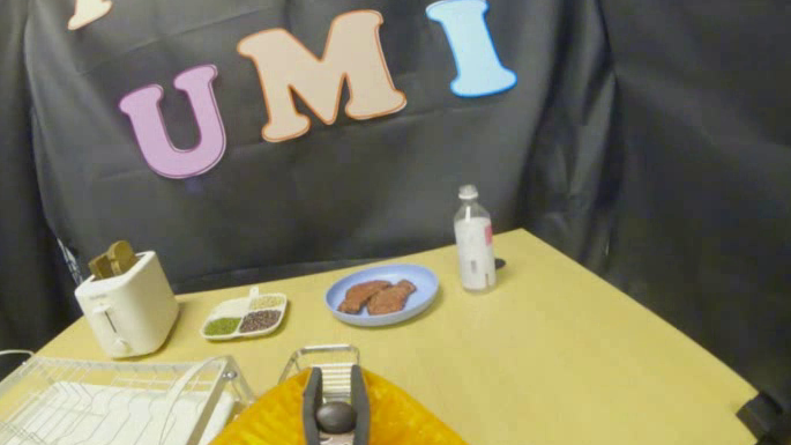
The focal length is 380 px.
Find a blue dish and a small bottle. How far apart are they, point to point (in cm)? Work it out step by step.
Blue dish: pixel (396, 271), depth ~ 69.8 cm
Small bottle: pixel (474, 222), depth ~ 55.9 cm
Difference across the image ~ 14.5 cm
Depth difference = 69.8 - 55.9 = 13.9 cm
Straight-line distance = sqrt(difference across the image**2 + depth difference**2) = sqrt(14.5**2 + 13.9**2) = 20.1 cm
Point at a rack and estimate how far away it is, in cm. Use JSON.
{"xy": [83, 418], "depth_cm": 38.2}
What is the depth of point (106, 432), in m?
0.356
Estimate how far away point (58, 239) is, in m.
0.935
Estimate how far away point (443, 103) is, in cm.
82.8
